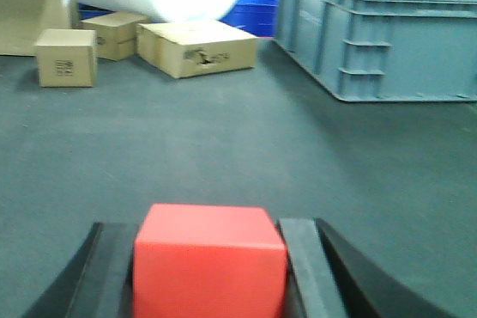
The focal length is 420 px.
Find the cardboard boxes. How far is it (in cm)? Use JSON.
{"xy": [66, 56], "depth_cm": 91.7}
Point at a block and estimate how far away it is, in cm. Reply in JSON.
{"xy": [210, 286], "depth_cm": 9.2}
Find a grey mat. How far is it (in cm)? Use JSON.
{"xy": [186, 157], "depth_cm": 69.7}
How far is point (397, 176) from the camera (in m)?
0.669
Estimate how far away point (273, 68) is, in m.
1.137
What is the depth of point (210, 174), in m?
0.655
